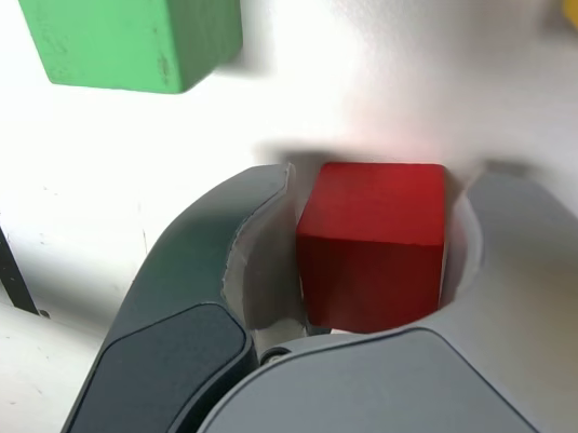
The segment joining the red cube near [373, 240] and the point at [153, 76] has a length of 6.8 cm.
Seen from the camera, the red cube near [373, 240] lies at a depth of 11.0 cm.
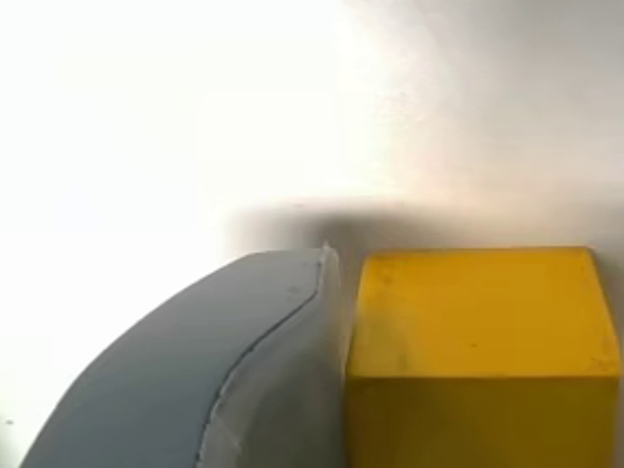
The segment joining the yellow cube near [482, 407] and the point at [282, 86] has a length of 6.3 cm.
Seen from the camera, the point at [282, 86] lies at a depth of 14.5 cm.
